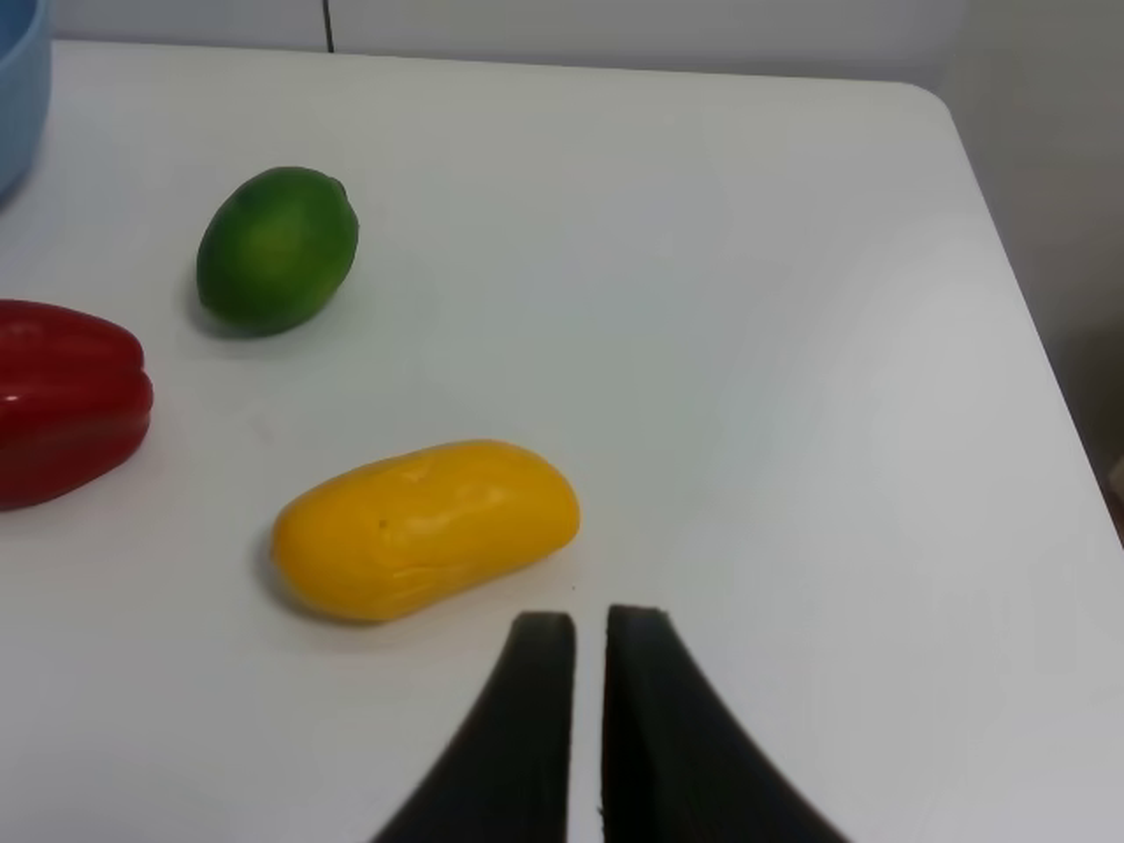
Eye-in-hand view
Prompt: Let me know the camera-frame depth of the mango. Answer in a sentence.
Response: From the viewpoint of this photo, the mango is 0.370 m away.

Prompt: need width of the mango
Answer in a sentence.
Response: The breadth of the mango is about 0.055 m.

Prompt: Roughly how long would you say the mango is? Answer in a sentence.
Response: The overall length of the mango works out to 0.107 m.

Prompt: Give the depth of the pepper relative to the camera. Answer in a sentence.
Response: From the lens, the pepper is about 0.389 m away.

